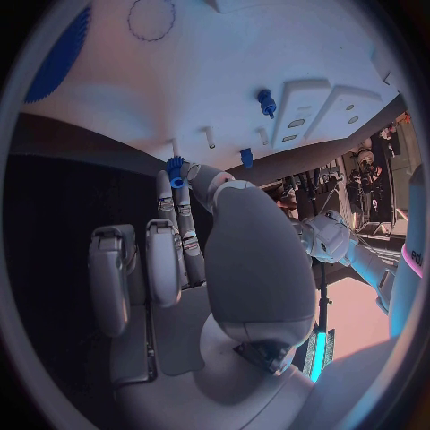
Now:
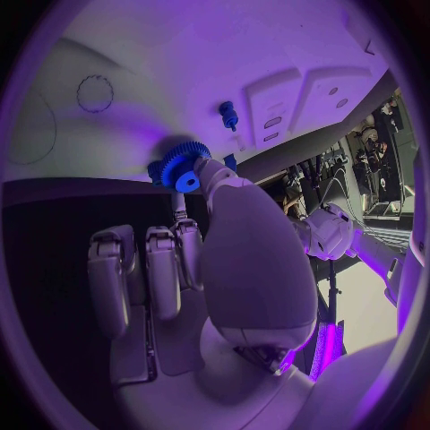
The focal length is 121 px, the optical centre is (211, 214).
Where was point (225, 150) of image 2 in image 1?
[244, 143]
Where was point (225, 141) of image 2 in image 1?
[249, 133]
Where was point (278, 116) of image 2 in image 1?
[302, 118]
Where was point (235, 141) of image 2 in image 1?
[258, 134]
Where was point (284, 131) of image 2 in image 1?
[301, 135]
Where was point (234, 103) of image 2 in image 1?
[272, 94]
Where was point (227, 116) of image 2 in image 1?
[267, 103]
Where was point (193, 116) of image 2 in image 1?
[234, 93]
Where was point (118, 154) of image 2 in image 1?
[142, 111]
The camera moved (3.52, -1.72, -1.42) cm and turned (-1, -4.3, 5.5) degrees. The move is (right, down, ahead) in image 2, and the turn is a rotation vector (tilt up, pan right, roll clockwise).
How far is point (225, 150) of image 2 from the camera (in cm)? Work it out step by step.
Match in image 1: (244, 143)
Lens distortion: too large to triangulate
Depth ≈ 18.5 cm
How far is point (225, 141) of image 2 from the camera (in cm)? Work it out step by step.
Match in image 1: (249, 133)
Lens distortion: too large to triangulate
Depth ≈ 16.0 cm
